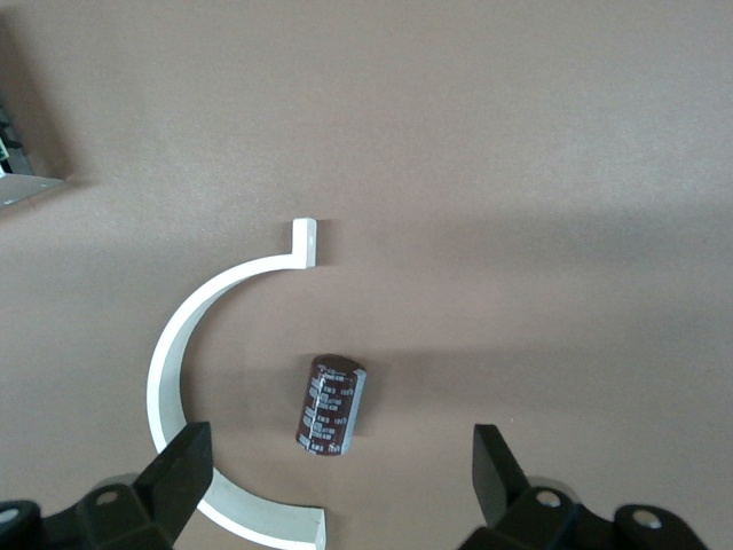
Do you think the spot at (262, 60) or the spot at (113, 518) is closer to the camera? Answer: spot at (113, 518)
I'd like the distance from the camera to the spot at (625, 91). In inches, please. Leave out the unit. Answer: 8.9
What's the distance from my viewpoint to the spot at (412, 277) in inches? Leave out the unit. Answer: 9.6
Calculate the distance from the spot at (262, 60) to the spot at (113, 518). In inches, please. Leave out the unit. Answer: 8.5
